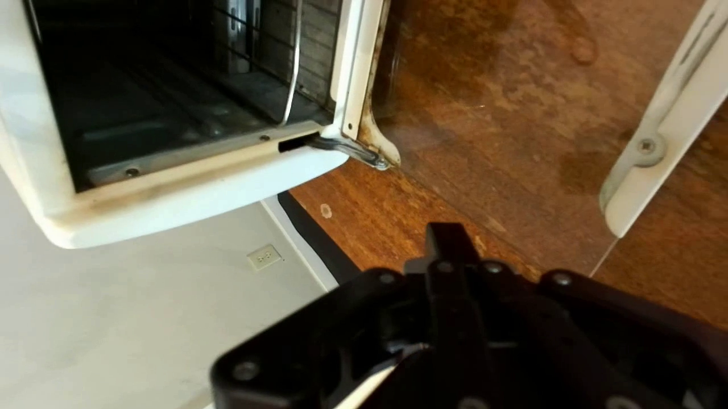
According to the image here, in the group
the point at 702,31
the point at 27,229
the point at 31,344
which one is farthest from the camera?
the point at 27,229

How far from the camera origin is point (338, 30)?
0.250 m

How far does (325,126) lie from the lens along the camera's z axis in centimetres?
27.0

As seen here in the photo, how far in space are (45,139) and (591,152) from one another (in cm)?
23.9

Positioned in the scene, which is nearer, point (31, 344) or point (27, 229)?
point (31, 344)

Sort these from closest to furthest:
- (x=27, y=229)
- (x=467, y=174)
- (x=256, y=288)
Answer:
1. (x=467, y=174)
2. (x=27, y=229)
3. (x=256, y=288)

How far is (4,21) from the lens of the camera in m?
0.133

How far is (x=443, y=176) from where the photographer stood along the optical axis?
10.92 inches

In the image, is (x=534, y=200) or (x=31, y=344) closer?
(x=534, y=200)

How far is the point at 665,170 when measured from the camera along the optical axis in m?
0.157

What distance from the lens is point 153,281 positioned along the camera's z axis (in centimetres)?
152.7

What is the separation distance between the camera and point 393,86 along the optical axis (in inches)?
10.99

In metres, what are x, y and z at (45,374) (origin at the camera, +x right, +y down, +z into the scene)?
(-0.946, 0.495, 1.229)

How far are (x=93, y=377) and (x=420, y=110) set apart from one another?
145.8 centimetres

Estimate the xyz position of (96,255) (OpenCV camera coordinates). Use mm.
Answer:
(-961, 177, 1481)

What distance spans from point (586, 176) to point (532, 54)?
68 millimetres

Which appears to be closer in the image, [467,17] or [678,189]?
[678,189]

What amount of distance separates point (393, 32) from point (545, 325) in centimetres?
22.0

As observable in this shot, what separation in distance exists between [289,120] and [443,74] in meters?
0.100

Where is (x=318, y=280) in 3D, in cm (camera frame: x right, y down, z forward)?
(-23.9, 36.2, 203.1)

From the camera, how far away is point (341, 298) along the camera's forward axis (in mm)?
110

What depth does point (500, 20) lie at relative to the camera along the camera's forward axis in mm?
217

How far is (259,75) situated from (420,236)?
0.565 ft
